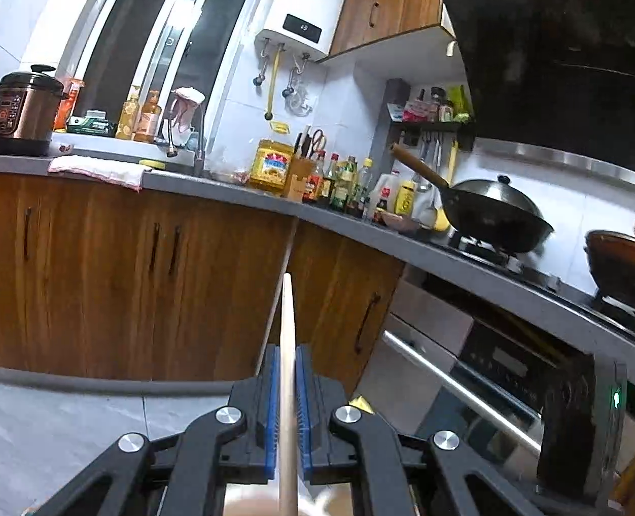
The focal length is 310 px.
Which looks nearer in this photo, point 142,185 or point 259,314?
point 142,185

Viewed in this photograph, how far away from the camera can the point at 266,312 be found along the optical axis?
1.07 meters

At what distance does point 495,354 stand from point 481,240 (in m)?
0.41

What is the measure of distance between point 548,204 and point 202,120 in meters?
1.47

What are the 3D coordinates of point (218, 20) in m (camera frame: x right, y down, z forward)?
(-0.480, -1.287, 1.255)

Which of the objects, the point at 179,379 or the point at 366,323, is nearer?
the point at 366,323

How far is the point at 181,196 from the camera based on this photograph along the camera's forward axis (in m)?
0.81

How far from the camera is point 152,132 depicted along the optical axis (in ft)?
3.88

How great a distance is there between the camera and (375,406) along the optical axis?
2.072 ft

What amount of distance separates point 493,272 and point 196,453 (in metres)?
0.50

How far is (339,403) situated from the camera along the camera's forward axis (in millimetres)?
89

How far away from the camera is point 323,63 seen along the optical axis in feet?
4.60

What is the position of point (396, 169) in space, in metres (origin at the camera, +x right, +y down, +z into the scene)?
(0.377, -0.420, 1.410)

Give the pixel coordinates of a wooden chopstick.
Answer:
(287, 403)

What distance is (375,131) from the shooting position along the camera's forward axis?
1.44 metres

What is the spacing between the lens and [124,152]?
1103 millimetres

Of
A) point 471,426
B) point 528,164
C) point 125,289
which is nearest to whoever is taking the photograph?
point 471,426

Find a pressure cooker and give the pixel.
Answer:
(22, 109)

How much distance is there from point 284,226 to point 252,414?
0.94 meters

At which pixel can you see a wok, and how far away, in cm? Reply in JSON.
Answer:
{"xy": [497, 215], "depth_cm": 66.6}
